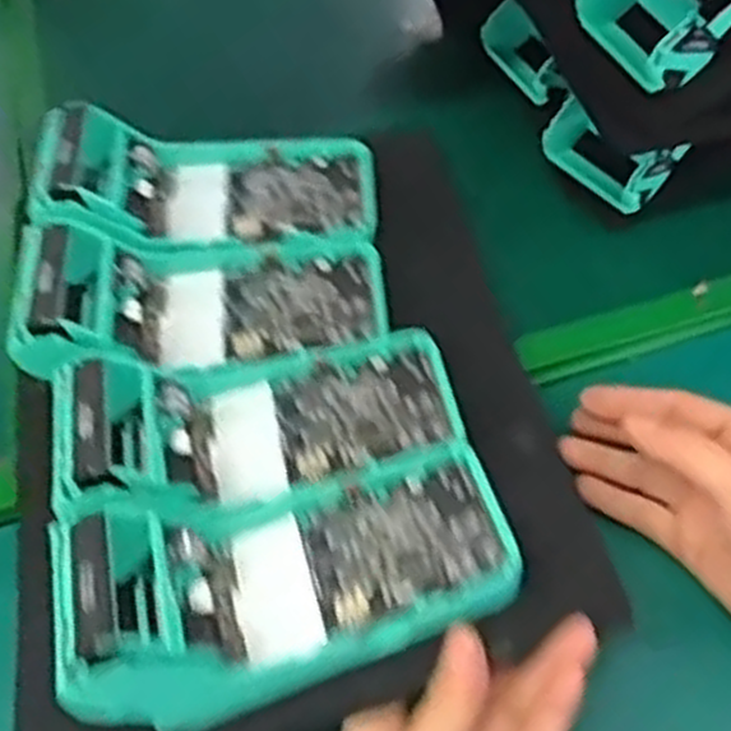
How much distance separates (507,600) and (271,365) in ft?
0.56

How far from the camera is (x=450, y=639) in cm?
38.1

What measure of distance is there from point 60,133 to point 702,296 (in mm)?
355

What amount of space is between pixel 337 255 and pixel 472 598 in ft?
0.71

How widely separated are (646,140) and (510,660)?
266mm

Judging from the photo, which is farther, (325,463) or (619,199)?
(619,199)

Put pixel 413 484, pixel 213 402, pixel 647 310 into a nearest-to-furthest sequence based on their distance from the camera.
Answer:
pixel 413 484
pixel 213 402
pixel 647 310

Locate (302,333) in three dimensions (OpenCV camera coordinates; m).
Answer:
(-0.031, -0.017, 0.506)

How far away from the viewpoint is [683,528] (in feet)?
1.44

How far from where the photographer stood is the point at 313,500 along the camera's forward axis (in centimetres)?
43.7

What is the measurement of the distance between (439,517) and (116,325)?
7.09 inches

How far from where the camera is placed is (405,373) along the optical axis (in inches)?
18.69

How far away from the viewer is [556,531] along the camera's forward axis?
414 mm

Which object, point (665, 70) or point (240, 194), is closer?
point (665, 70)

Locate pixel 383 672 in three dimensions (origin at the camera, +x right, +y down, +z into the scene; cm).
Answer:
(0.8, 12.0, 38.8)

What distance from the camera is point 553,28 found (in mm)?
513

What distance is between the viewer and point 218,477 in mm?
458

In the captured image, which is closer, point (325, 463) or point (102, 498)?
point (102, 498)

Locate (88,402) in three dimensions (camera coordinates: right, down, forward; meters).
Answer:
(-0.113, 0.015, 0.425)

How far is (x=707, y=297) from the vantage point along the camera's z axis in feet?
1.74

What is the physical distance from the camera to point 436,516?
1.369 feet

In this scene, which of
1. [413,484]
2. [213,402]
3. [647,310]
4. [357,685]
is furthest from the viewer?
[647,310]

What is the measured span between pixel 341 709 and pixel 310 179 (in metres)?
0.30
